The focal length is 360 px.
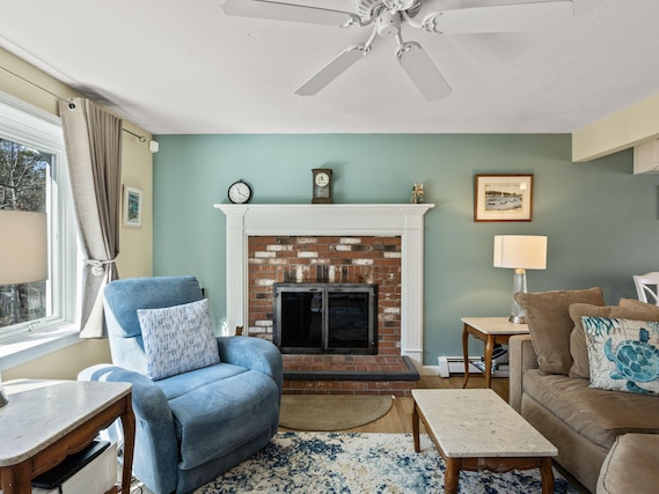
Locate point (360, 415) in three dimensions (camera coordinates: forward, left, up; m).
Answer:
(2.61, -0.23, -1.22)

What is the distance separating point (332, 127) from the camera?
3.26m

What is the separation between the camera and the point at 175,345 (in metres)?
2.16

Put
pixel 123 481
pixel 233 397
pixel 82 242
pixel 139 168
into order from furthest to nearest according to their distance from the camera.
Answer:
pixel 139 168 > pixel 82 242 > pixel 233 397 > pixel 123 481

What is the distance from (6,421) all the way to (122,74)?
1.96 m

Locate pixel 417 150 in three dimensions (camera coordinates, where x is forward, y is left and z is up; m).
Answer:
(3.39, -0.83, 0.90)

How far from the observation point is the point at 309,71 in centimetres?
218

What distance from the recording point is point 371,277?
3473 mm

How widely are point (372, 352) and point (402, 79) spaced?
2370 mm

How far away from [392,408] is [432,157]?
7.29ft

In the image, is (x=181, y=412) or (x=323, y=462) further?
(x=323, y=462)

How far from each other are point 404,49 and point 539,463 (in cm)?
187

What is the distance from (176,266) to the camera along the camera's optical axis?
138 inches

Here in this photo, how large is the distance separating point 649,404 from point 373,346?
6.82 feet

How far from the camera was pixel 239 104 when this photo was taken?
2.72 m

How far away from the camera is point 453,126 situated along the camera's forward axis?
10.5ft

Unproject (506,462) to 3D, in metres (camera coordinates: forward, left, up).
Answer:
(1.48, -0.73, -0.89)

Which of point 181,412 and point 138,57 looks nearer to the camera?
point 181,412

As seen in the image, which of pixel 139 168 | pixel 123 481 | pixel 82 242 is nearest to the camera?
pixel 123 481

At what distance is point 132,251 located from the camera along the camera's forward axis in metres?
3.22

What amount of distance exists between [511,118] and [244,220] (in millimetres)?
2482

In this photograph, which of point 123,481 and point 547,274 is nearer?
point 123,481

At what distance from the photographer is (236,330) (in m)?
3.28
